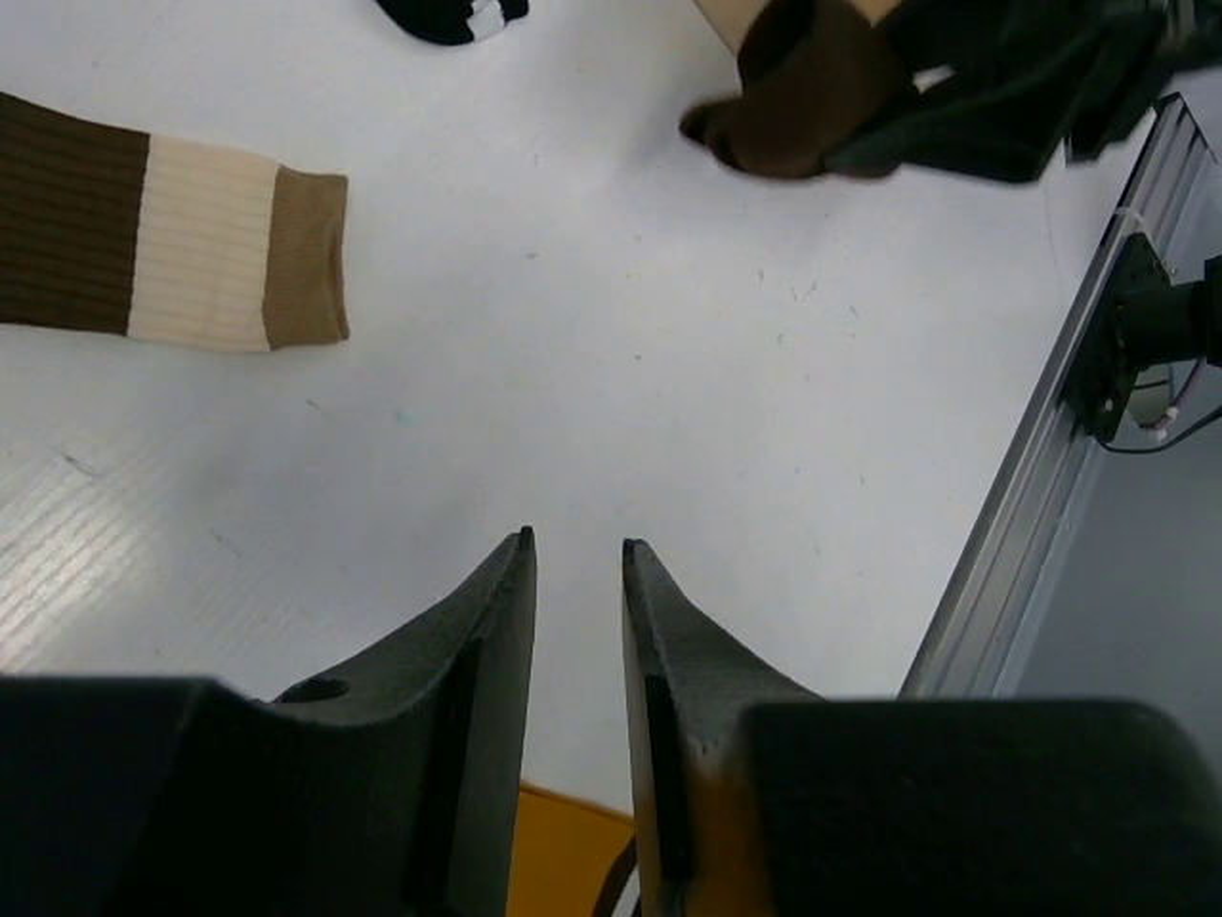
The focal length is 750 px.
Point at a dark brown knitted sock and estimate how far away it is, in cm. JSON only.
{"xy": [816, 67], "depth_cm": 24.7}
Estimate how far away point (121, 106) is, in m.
0.28
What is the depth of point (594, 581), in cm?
37.4
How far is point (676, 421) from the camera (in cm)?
40.4
